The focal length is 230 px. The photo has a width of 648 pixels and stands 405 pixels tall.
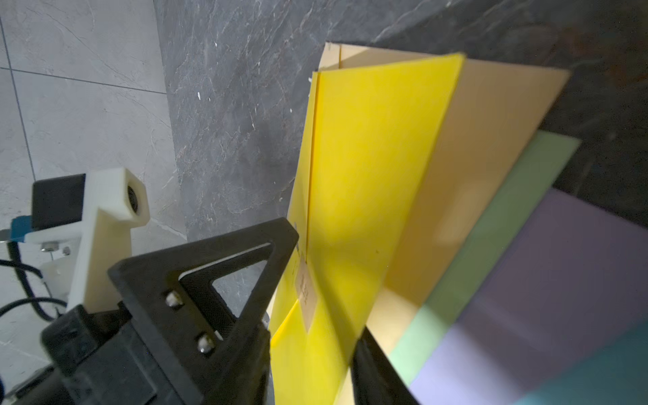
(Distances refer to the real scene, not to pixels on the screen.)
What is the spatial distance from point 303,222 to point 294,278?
37 millimetres

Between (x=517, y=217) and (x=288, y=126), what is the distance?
5.38 inches

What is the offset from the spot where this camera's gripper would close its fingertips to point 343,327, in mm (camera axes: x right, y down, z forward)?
(12, -2, 0)

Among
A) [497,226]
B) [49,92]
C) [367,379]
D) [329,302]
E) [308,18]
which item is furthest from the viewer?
[49,92]

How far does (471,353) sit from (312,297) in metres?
0.076

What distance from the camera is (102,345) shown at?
9.0 centimetres

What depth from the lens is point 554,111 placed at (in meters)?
0.072

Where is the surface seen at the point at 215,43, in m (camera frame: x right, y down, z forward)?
(-0.098, -0.151, 0.230)

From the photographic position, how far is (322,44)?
13.4 cm

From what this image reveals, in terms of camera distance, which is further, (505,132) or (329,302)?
(329,302)

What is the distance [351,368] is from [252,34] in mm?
218

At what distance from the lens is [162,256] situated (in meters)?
0.100

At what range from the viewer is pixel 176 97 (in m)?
0.342

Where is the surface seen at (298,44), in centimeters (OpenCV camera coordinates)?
(-0.9, -9.6, 14.8)

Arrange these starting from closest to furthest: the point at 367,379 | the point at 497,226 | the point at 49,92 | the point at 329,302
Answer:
the point at 367,379 < the point at 497,226 < the point at 329,302 < the point at 49,92

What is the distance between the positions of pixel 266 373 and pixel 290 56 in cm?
16.9

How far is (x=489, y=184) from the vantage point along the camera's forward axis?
86mm

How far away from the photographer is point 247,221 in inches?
9.18

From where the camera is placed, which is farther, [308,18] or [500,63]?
[308,18]

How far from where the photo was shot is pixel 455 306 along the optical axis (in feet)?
0.329

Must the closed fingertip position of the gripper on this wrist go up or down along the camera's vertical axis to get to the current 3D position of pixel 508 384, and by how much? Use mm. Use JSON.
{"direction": "down", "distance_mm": 17}

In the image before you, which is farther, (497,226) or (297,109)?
(297,109)

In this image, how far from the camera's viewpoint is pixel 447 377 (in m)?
0.107

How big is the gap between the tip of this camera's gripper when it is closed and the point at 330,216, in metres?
0.051

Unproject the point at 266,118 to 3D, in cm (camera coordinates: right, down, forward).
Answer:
(-3.7, -6.3, 18.4)

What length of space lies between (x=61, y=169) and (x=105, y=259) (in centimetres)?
37.8

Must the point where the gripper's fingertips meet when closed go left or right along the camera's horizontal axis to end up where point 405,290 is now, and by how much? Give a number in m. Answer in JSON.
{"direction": "right", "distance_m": 0.046}
